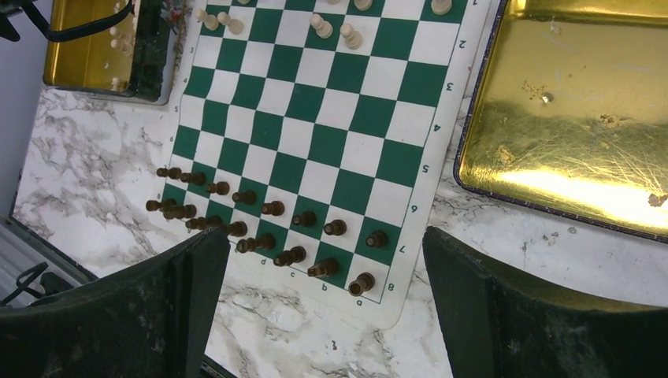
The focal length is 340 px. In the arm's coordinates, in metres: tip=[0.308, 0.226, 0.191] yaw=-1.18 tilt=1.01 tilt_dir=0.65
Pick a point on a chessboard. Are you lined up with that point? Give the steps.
Chessboard: at (316, 100)
Where the gripper would land if it went straight down: (406, 226)
Offset right in the picture ≈ -0.085 m
Offset up in the picture ≈ 0.127 m
Picture right, in the arm's axes = (cos(yaw), sin(yaw)) = (cos(-1.18), sin(-1.18)) = (0.381, -0.925)
Picture up, in the arm's axes = (-sin(yaw), cos(yaw)) = (0.925, 0.381)
Move = offset right · picture right + offset up · picture up = -0.085 · (0.381, -0.925) + 0.127 · (0.925, 0.381) = (0.085, 0.127) m
Target = tip + move = (0.308, 0.226) + (0.085, 0.127) = (0.393, 0.353) m
Length of the move = √(0.085² + 0.127²) = 0.153 m
Lined up (within 0.02 m)? 0.153 ≥ 0.02, so no
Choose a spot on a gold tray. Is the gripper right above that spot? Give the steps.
Gold tray: at (562, 153)
Where the gripper would land if it went straight down: (406, 226)
Offset right in the picture ≈ 0.123 m
Offset up in the picture ≈ 0.054 m
Picture right, in the arm's axes = (cos(yaw), sin(yaw)) = (cos(-1.18), sin(-1.18)) = (0.381, -0.925)
Picture up, in the arm's axes = (-sin(yaw), cos(yaw)) = (0.925, 0.381)
Move = offset right · picture right + offset up · picture up = 0.123 · (0.381, -0.925) + 0.054 · (0.925, 0.381) = (0.097, -0.093) m
Target = tip + move = (0.308, 0.226) + (0.097, -0.093) = (0.405, 0.133) m
Length of the move = √(0.097² + (-0.093)²) = 0.134 m
Lined up (within 0.02 m)? 0.134 ≥ 0.02, so no
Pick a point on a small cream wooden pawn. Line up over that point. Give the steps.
Small cream wooden pawn: at (351, 35)
Where the gripper would land if it went straight down: (406, 226)
Offset right in the picture ≈ -0.039 m
Offset up in the picture ≈ 0.175 m
Picture right, in the arm's axes = (cos(yaw), sin(yaw)) = (cos(-1.18), sin(-1.18)) = (0.381, -0.925)
Picture up, in the arm's axes = (-sin(yaw), cos(yaw)) = (0.925, 0.381)
Move = offset right · picture right + offset up · picture up = -0.039 · (0.381, -0.925) + 0.175 · (0.925, 0.381) = (0.147, 0.103) m
Target = tip + move = (0.308, 0.226) + (0.147, 0.103) = (0.455, 0.329) m
Length of the move = √(0.147² + 0.103²) = 0.179 m
Lined up already (within 0.02 m)? 0.179 ≥ 0.02, so no
